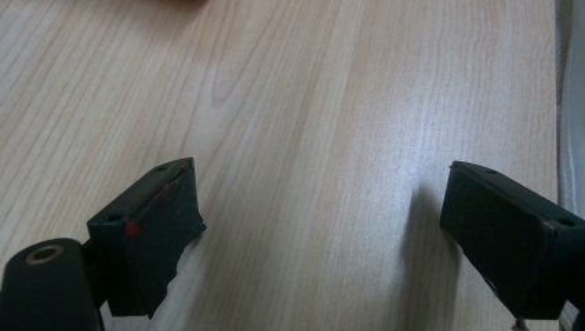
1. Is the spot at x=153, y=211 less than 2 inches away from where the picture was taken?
No
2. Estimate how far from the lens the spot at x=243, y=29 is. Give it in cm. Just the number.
12.8
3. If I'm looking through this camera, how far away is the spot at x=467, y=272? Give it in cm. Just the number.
9.6
